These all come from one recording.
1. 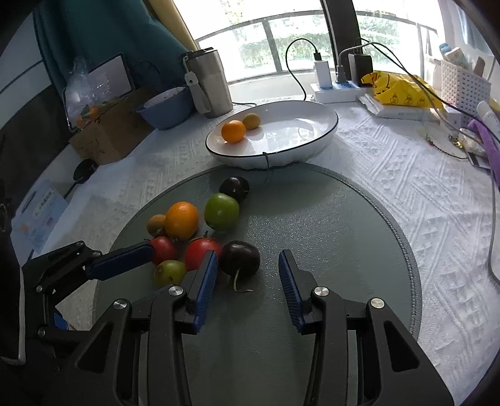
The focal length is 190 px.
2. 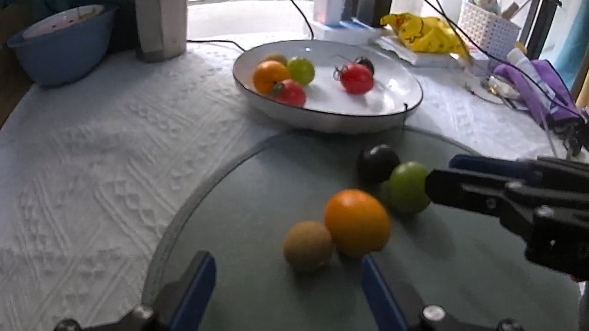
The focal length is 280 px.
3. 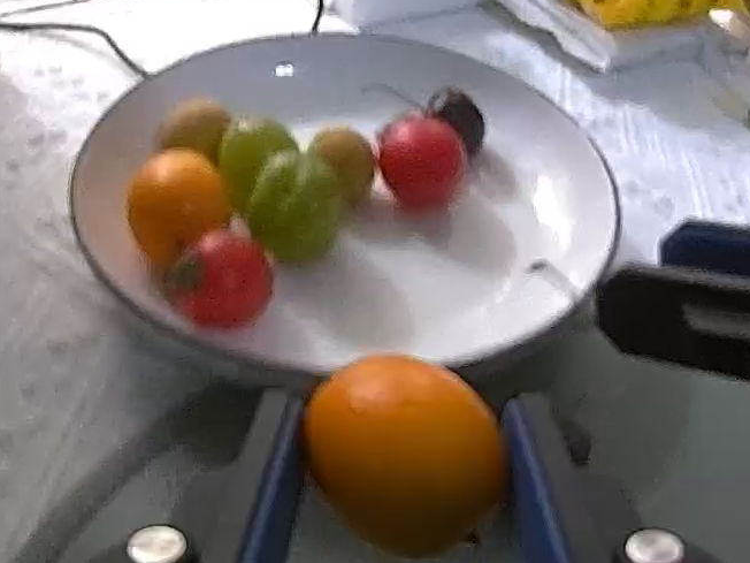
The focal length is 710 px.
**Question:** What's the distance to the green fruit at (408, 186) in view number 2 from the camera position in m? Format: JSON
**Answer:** {"result_m": 0.149}

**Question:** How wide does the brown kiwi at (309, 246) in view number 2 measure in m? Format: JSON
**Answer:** {"result_m": 0.024}

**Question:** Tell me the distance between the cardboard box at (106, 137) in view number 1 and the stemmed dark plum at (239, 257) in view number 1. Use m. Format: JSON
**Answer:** {"result_m": 0.456}

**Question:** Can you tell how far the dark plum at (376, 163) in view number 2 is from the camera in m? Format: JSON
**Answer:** {"result_m": 0.169}

